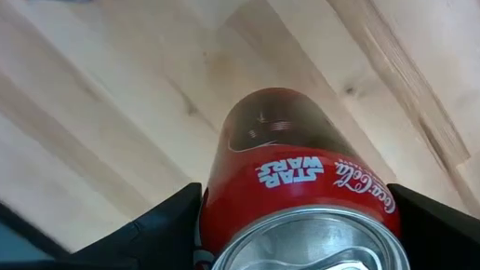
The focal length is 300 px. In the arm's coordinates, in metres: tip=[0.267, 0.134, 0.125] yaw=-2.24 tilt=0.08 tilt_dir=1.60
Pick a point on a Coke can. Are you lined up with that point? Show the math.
Coke can: pixel (300, 257)
Spot straight below the gripper: (304, 198)
Gap right in the image ≈ -0.002 m
Gap up in the image ≈ 0.005 m, ignoring height (the point only appears below the landing spot because of the viewpoint)
Image right, in the arm's axes = (cos(yaw), sin(yaw)) = (cos(-2.24), sin(-2.24)) = (-0.620, -0.784)
Image up, in the arm's axes = (-sin(yaw), cos(yaw)) = (0.784, -0.620)
Move = gap right × image right + gap up × image up = -0.002 × (-0.620, -0.784) + 0.005 × (0.784, -0.620) = (0.005, -0.002) m
New position = tip + move = (0.267, 0.134) + (0.005, -0.002) = (0.272, 0.132) m
Distance to move = √(0.005² + (-0.002)²) = 0.005 m
Lined up (within 0.02 m)? 0.005 < 0.02, so yes
